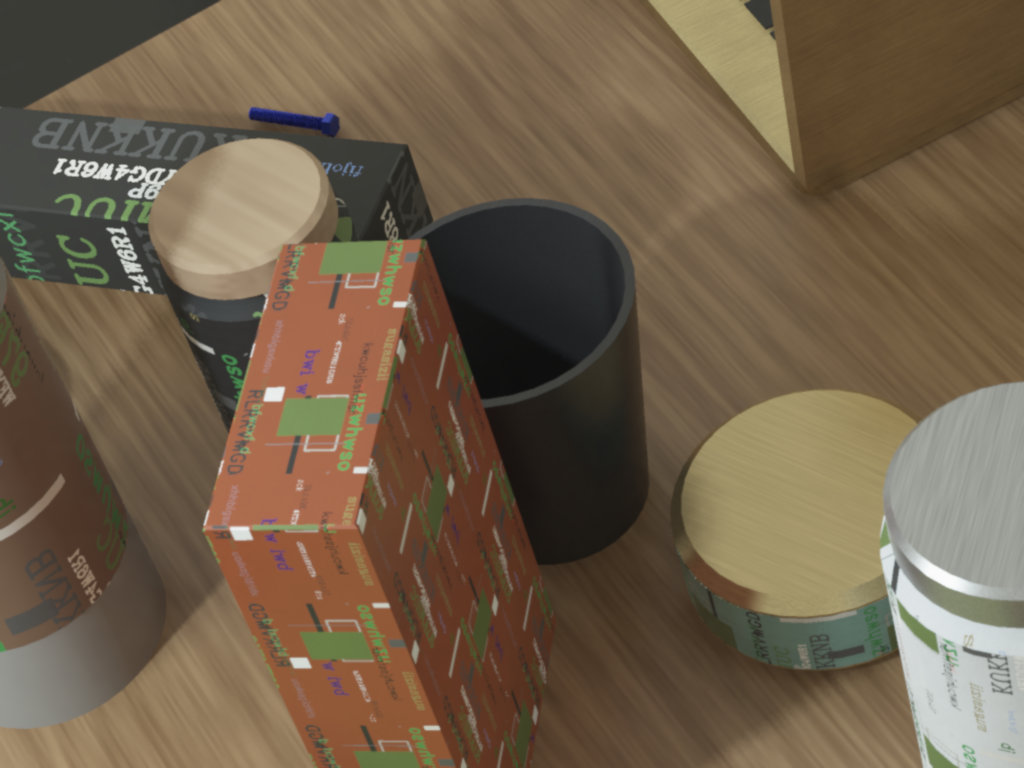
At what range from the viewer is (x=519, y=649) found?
86.2 cm

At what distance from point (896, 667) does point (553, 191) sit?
0.24m

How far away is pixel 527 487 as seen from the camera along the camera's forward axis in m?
0.88

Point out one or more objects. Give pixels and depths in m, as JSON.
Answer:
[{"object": "bolt", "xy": [298, 120], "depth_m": 1.071}, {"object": "can", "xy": [793, 528], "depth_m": 0.864}]

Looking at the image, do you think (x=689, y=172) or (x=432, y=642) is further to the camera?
(x=689, y=172)

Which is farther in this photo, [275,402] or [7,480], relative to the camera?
[7,480]

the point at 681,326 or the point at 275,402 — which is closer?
the point at 275,402

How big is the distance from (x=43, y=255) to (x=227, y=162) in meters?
0.17

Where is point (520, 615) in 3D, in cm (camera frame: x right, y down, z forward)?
(0.2, 6.7, 86.4)

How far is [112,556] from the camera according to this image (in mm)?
900

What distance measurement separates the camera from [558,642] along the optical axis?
0.90 metres

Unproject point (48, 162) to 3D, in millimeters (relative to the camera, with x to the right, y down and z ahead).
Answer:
(-161, -77, 1034)

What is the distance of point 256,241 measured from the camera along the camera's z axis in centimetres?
86.5

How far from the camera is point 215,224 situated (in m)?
0.87

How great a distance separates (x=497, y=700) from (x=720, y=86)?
28.1 cm

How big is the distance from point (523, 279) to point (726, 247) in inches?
4.07

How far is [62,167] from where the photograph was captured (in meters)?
1.03

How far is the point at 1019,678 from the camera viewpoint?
2.324 feet
